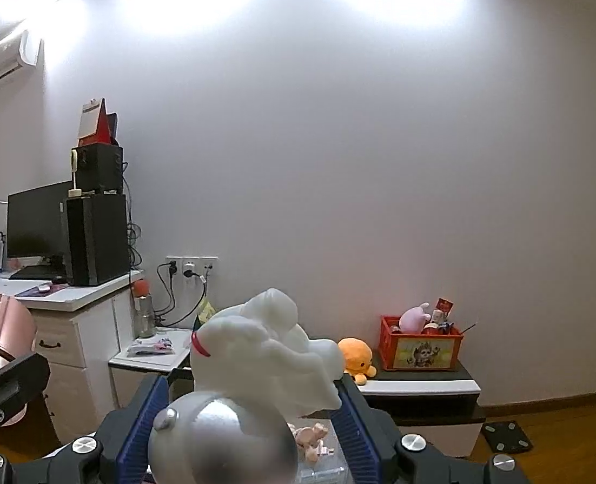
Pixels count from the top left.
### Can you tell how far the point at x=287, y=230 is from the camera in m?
~1.38 m

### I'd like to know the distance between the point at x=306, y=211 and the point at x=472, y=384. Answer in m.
~0.96 m

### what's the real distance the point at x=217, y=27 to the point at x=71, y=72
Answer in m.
~0.84 m

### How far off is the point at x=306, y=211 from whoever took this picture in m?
~1.37 m

